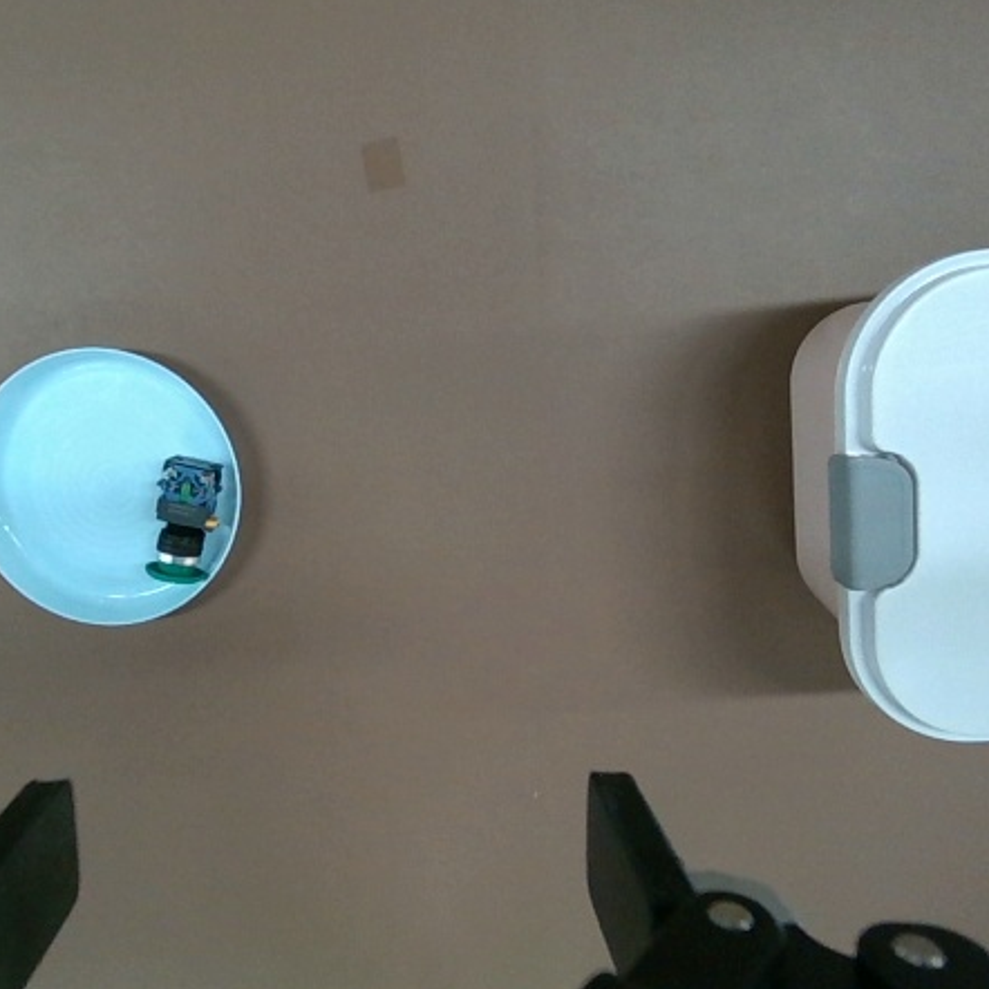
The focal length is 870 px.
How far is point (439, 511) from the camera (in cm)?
57.5
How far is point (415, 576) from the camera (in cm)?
58.4
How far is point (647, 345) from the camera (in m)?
0.550
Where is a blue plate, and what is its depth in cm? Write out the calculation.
Pixel: (74, 437)
Edges: (102, 350), (102, 623)
Size in the image = 623 - 350 = 273 px
True size ≈ 18.3 cm
Depth = focal length · true size / size in the image = 870 · 18.3 / 273 = 58.3 cm
